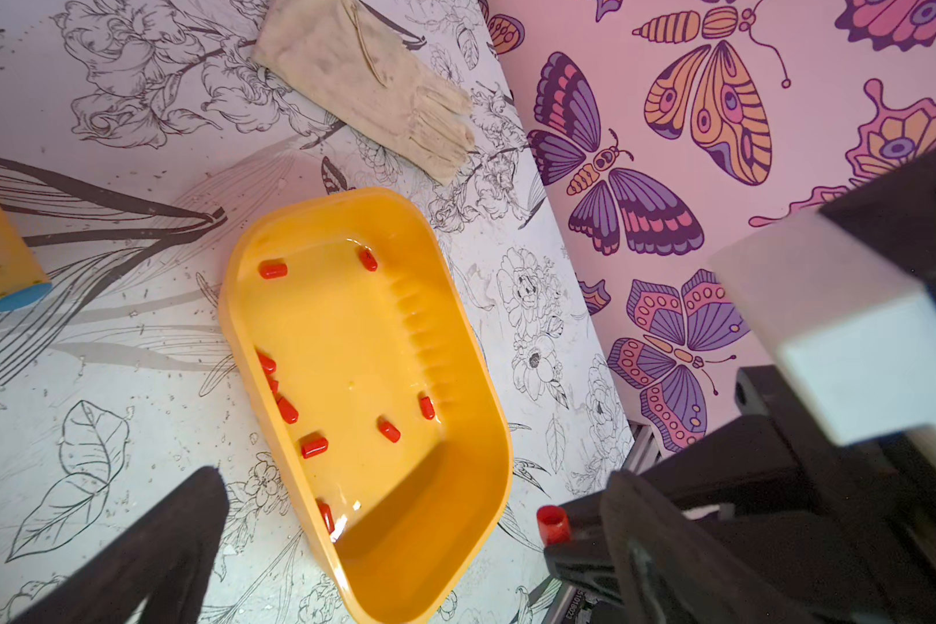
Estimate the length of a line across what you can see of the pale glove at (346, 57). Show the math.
Real size ~ 24.4 cm
Edge pixels: (271, 4), (473, 145)
Size in the image = sqrt((473 - 271)**2 + (145 - 4)**2) = 246 px
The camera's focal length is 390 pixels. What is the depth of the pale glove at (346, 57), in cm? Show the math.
Distance from the camera = focal length * real size / size in the image = 390 * 24.4 / 246 = 38.7 cm
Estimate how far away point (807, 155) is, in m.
0.430
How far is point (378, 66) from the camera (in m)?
0.400
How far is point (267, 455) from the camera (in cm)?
25.5
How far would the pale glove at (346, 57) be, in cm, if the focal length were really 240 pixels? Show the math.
Distance from the camera = focal length * real size / size in the image = 240 * 24.4 / 246 = 23.8 cm
